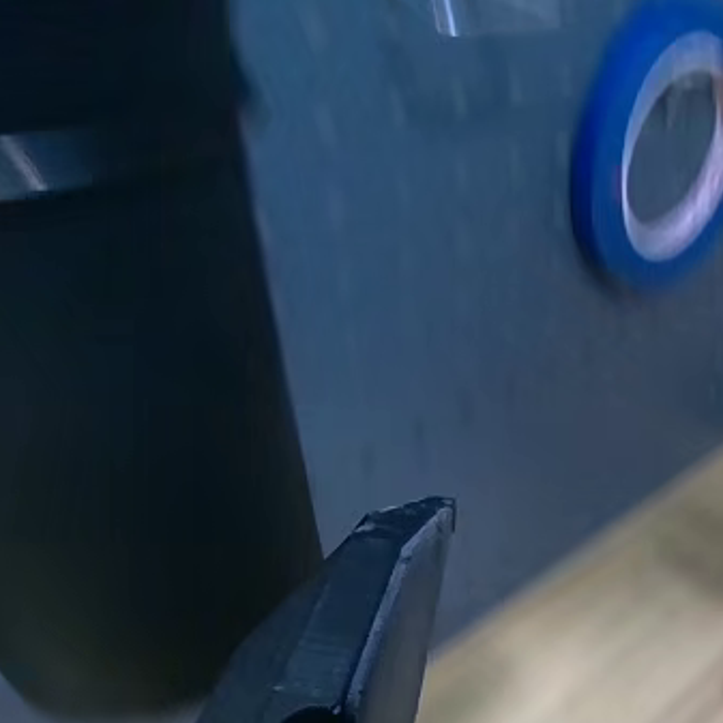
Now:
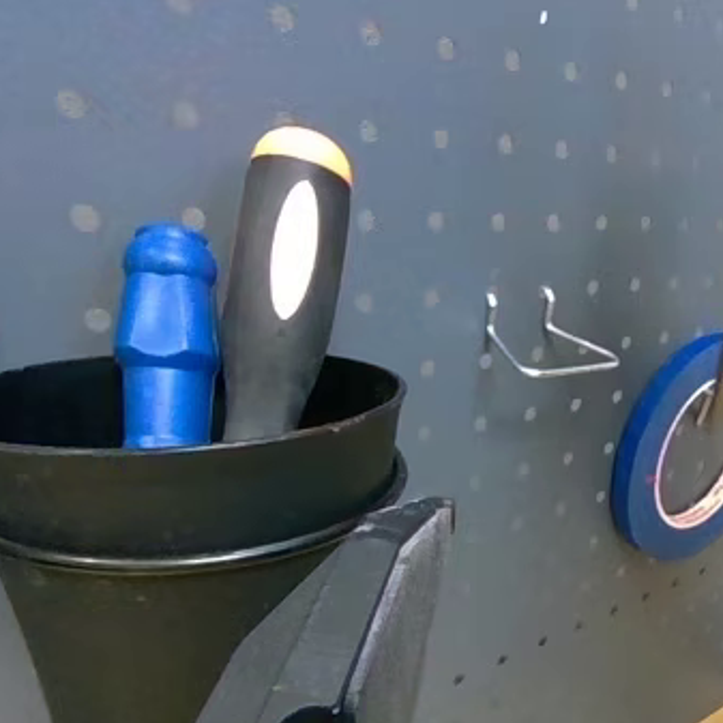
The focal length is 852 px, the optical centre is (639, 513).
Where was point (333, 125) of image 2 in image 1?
out of view
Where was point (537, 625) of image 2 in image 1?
[499, 367]
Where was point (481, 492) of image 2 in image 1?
[410, 200]
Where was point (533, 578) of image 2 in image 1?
[487, 310]
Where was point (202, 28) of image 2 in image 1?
out of view
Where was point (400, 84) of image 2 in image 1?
out of view
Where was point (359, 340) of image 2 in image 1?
out of view
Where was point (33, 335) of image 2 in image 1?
out of view
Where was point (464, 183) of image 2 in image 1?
out of view
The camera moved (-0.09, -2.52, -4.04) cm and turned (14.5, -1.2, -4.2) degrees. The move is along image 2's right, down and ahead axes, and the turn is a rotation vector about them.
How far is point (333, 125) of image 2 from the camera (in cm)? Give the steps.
In image 1: out of view, so can't triangulate
Depth ~ 23.8 cm
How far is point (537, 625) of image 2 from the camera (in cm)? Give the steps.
In image 1: (499, 367)
Lens distortion: small
Corrected for the turn = (499, 367) rotated by (-14.5, 1.2, 4.2) degrees = (522, 575)
Disparity in y = 575 - 625 = -50 px
Pixels from centre = 575 - 513 = 62 px
Depth = (focal length * move down - pixels from centre * move ahead) / disparity = (852 * (-2.52) - 62 * (-4.04)) / (-50) = (-2147.04 - (-250.48)) / (-50) = -1896.56 / (-50) = 37.9 cm
